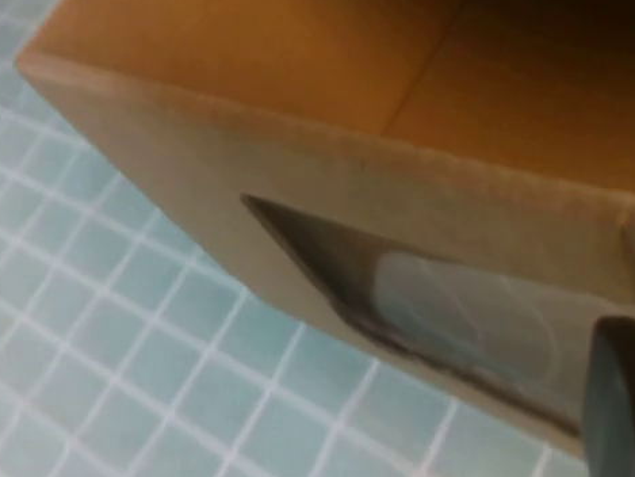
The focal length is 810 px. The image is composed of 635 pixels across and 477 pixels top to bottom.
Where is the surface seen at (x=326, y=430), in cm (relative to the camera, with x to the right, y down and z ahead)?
(0.5, 9.9, 42.3)

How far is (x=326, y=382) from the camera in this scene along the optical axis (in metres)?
0.436

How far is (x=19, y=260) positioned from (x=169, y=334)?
0.151 metres

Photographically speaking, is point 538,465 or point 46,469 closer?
point 538,465

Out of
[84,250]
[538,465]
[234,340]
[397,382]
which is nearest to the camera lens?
[538,465]

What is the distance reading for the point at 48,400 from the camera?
0.504 metres

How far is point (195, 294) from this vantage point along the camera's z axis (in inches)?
19.74

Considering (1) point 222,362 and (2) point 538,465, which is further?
(1) point 222,362

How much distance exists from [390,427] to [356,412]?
20 millimetres

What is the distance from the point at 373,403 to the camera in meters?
0.420

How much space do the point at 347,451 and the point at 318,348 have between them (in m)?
0.061

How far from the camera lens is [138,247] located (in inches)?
21.26

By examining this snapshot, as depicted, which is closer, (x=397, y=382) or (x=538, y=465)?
(x=538, y=465)

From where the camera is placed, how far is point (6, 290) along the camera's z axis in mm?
567

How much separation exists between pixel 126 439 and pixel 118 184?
19.0cm

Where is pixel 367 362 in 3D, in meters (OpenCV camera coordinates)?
(0.027, 0.066, 0.432)

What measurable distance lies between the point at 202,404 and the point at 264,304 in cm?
6.6

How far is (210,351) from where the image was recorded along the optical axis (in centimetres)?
47.6

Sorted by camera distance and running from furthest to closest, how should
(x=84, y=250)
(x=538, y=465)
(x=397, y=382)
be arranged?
(x=84, y=250) → (x=397, y=382) → (x=538, y=465)

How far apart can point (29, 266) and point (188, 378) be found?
0.170m

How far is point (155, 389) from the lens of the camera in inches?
18.80

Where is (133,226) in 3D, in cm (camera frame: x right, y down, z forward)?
(-12.3, -0.8, 55.1)

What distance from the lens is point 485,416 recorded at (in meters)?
0.393
